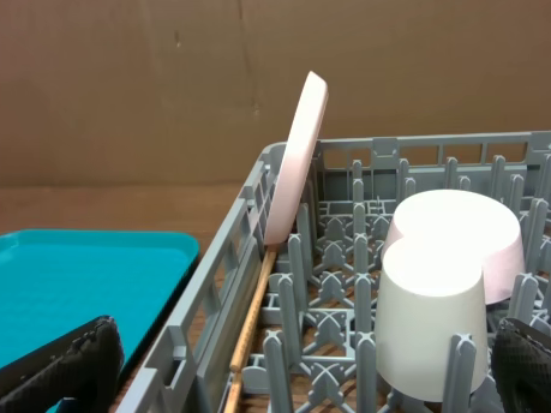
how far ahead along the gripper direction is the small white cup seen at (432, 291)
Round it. The small white cup seen at (432, 291) is 10 cm ahead.
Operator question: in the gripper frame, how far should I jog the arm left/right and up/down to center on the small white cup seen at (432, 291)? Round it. The sideways and vertical offset from the gripper's axis to the small white cup seen at (432, 291) is 7 cm right and 7 cm down.
